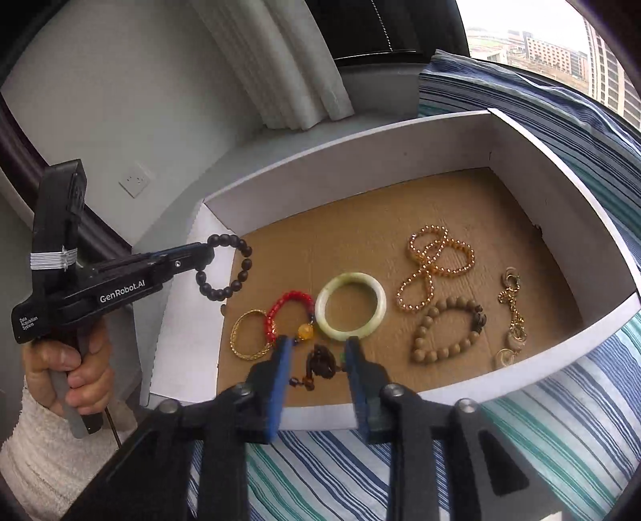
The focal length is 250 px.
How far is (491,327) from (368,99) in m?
0.588

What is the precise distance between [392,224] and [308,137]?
408mm

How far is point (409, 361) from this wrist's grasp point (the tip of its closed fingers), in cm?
12.8

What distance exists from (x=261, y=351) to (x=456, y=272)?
0.240m

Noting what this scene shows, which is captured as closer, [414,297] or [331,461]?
[331,461]

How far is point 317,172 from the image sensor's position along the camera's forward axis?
32.6 centimetres

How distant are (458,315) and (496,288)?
56 millimetres

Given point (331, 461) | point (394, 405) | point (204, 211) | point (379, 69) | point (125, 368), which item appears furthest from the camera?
point (125, 368)

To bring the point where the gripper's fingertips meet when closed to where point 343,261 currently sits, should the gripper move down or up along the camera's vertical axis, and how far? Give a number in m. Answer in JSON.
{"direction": "up", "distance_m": 0.056}

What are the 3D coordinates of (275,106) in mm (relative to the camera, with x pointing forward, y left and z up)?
(589, 121, 497)

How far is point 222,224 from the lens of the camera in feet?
1.278

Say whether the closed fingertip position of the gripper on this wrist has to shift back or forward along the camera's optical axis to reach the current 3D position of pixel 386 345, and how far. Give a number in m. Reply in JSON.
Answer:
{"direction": "forward", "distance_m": 0.102}

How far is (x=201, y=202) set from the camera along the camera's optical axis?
1.135 feet

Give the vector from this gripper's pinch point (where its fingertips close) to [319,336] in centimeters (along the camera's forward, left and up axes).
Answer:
(13.3, -0.2, -2.8)

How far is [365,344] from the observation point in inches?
9.44

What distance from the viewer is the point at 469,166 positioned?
0.303 m

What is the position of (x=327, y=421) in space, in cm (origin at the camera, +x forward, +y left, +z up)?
(12.6, -0.6, -8.4)

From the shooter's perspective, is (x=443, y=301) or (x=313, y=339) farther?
(x=313, y=339)

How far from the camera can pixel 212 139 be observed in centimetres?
71.1

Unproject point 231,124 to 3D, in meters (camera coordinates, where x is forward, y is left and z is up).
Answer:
(0.718, 0.306, 0.544)

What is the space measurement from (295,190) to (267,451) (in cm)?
34.5

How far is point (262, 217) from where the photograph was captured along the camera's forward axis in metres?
0.391

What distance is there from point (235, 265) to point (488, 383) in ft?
1.218

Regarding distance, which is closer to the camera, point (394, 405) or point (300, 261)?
point (394, 405)

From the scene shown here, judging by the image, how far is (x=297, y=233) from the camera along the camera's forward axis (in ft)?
1.202

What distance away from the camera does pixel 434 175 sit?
1.067 ft

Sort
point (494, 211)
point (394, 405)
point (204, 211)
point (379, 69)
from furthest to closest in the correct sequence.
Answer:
point (379, 69) > point (204, 211) > point (494, 211) > point (394, 405)
